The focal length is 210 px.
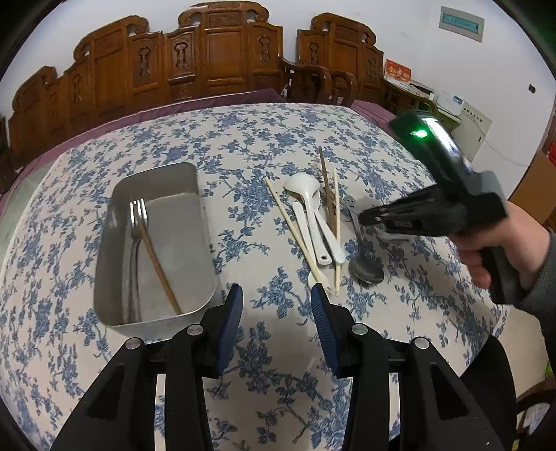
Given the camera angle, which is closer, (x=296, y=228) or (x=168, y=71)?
(x=296, y=228)

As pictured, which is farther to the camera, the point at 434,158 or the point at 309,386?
the point at 309,386

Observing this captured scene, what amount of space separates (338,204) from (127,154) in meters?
0.458

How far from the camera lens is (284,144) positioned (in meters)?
0.415

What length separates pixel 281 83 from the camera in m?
1.035

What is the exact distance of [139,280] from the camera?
8.03 inches

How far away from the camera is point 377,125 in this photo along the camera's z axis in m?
0.838

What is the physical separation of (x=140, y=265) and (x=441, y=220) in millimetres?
304

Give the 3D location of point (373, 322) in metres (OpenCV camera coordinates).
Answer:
(0.104, 0.094, 0.202)

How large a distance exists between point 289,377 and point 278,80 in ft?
4.537

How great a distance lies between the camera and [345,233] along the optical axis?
0.278 meters

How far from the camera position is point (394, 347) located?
7.0 cm

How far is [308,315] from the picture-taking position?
0.204m

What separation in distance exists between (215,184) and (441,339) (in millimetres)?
389

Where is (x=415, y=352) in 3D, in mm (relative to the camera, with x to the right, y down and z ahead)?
(52, 44, 59)

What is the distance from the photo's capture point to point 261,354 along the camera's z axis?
0.176 metres
